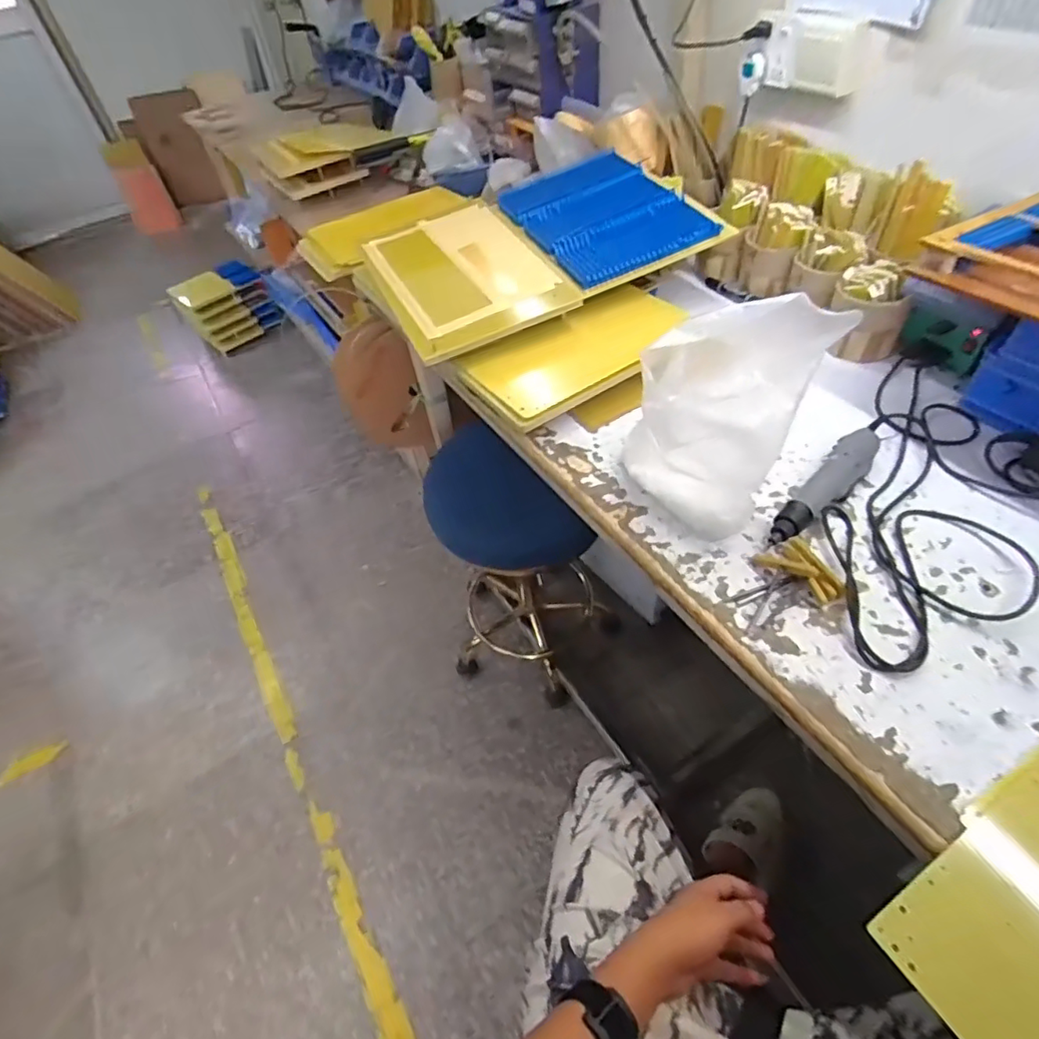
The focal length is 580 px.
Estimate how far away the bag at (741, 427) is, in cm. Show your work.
Edges: (804, 294), (677, 520)
Actual size parallel to the image plane ≈ 26.0 cm
Size in the image = sqrt((804 - 677)^2 + (520 - 294)^2) = 259 px
Distance from the camera = focal length * actual size / size in the image = 580 * 26.0 / 259 = 58.2 cm
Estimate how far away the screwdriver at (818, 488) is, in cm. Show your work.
Edges: (873, 429), (772, 545)
Actual size parallel to the image plane ≈ 17.2 cm
Size in the image = sqrt((873 - 772)^2 + (545 - 429)^2) = 154 px
Distance from the camera = focal length * actual size / size in the image = 580 * 17.2 / 154 = 64.8 cm
